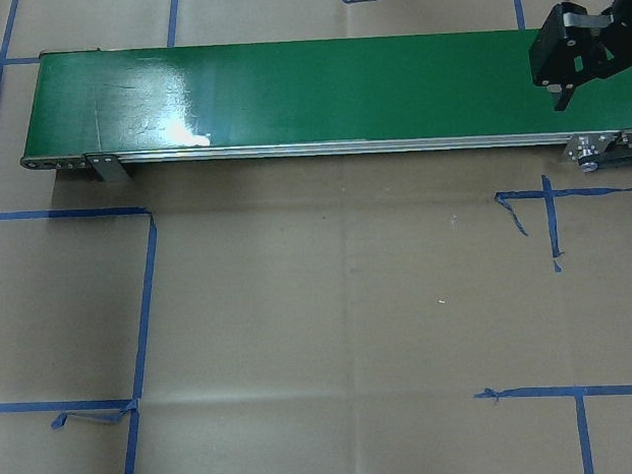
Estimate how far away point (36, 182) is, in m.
0.917
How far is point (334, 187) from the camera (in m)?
0.899
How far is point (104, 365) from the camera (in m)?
0.820
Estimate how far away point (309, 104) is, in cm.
86.7
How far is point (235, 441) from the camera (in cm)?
77.4
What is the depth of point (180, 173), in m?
0.914
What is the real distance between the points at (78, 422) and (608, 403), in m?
0.582
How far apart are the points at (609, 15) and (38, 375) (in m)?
0.699
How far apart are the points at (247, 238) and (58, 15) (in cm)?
46.5
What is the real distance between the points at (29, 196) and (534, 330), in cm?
64.6
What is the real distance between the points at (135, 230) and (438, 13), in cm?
50.7
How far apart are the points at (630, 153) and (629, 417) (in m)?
0.303
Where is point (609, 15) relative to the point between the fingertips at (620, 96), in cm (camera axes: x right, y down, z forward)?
-4.2, -3.7, -8.7
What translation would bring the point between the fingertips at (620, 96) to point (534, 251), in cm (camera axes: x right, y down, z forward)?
2.2, 13.4, 30.6
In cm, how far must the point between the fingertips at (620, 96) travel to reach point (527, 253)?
33.5
